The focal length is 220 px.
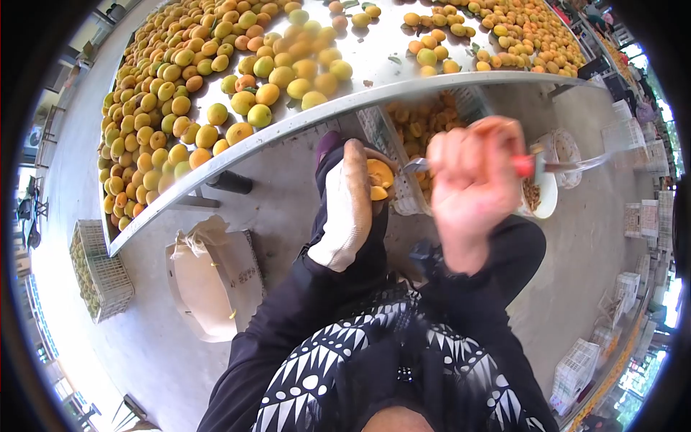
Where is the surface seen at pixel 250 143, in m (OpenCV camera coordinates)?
(-0.160, -0.135, 0.300)

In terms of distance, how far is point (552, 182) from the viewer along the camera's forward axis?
1.783 feet

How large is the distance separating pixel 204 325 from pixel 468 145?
0.734m

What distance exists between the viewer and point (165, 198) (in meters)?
0.298

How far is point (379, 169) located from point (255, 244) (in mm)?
645

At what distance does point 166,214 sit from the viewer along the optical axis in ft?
2.588

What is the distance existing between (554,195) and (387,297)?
2.378ft

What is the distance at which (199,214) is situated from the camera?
0.724 metres

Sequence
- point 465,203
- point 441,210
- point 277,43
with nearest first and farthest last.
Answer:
1. point 465,203
2. point 441,210
3. point 277,43

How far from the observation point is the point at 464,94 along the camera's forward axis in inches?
22.24

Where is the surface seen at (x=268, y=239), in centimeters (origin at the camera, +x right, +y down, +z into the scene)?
(-29.8, 3.4, 74.0)

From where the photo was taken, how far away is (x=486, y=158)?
13.7 centimetres

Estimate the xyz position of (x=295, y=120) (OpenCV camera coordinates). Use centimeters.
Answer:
(-9.0, -16.7, 30.2)

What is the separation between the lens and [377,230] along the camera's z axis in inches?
15.19

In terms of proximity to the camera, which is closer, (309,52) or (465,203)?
(465,203)

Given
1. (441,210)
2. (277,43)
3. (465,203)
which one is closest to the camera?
(465,203)

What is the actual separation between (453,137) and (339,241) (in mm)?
159

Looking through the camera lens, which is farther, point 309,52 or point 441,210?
point 309,52

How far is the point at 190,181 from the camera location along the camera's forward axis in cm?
29.9

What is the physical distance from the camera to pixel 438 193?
7.65 inches

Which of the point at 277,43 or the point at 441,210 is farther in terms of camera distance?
the point at 277,43

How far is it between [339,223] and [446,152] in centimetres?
13.5

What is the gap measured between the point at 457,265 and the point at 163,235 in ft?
3.668
